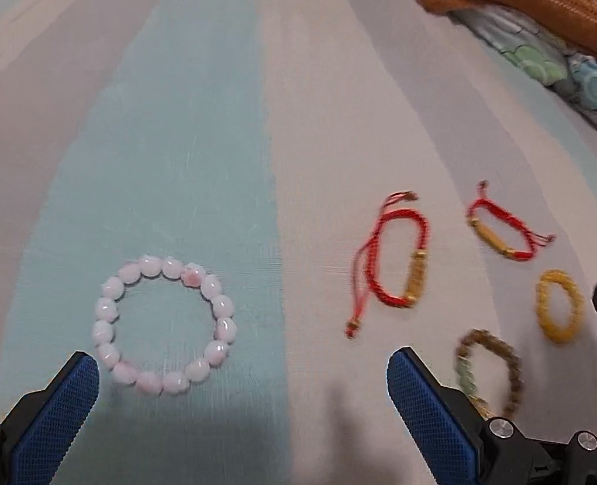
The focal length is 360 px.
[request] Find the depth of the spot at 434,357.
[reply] about 186 millimeters
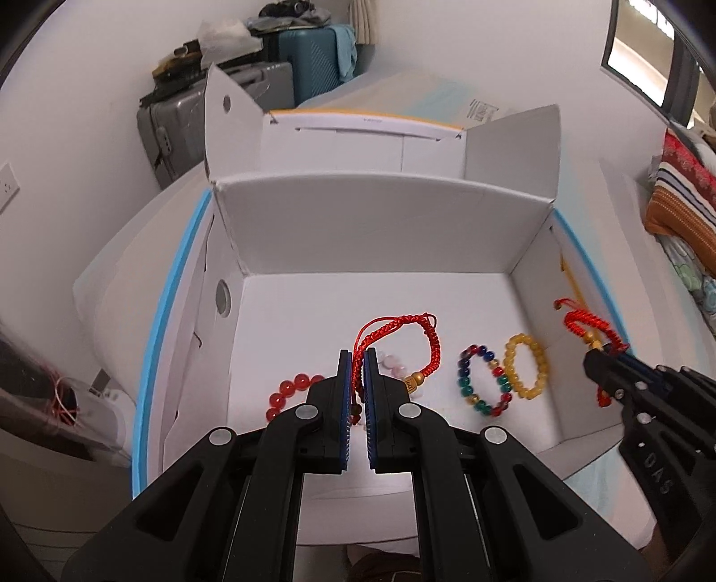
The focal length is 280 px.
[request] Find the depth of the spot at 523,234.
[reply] about 259 millimeters
